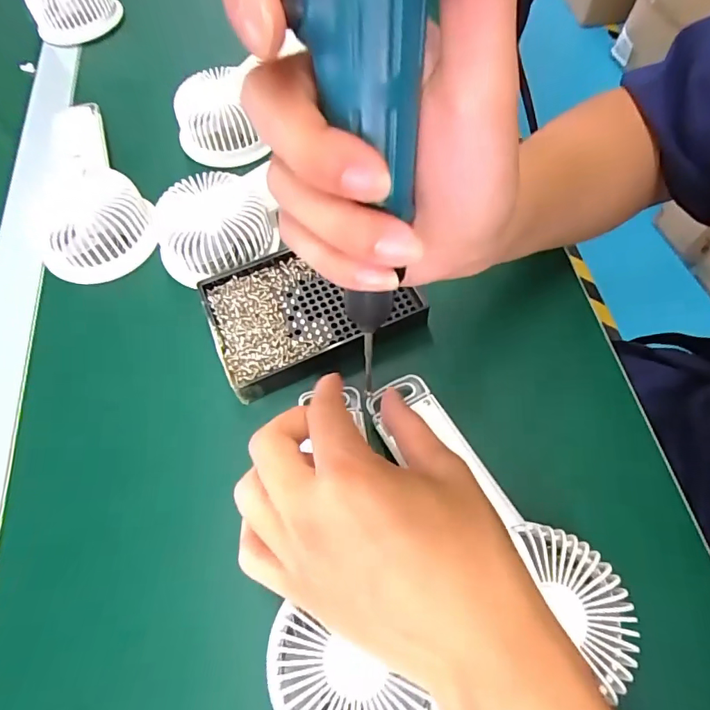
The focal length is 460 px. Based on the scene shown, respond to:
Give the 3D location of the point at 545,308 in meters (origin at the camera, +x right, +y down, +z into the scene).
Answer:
(0.134, -0.032, 0.322)

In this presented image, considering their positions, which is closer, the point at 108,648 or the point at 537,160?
the point at 537,160

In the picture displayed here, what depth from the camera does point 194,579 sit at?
0.468 m

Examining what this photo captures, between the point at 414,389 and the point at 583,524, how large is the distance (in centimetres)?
11.9

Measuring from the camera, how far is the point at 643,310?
1496 millimetres

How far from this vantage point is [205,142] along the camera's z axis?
39.5 centimetres

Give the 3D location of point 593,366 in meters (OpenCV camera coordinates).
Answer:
(0.160, 0.008, 0.309)

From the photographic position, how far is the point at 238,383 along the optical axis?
0.291 meters

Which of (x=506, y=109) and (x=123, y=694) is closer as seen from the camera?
(x=506, y=109)

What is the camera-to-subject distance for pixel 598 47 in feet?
5.579

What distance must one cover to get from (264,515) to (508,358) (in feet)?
0.661

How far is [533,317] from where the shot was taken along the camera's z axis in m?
0.322

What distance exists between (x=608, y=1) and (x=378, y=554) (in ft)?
6.996

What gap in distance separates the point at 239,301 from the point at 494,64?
22.7 centimetres

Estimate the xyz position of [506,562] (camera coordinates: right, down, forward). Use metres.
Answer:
(0.055, 0.076, 0.168)

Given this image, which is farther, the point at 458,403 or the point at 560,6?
the point at 560,6

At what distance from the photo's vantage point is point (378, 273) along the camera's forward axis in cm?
16.3

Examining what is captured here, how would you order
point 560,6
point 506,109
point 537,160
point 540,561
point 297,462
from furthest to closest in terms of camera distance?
point 560,6
point 537,160
point 540,561
point 297,462
point 506,109

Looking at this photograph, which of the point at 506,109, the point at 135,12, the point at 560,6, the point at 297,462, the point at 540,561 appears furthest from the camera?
the point at 560,6

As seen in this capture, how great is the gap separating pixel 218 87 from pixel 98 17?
8.42 inches

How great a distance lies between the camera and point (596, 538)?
0.251 m

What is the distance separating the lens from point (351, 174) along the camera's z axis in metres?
0.139

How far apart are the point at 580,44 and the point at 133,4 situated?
1.747 m
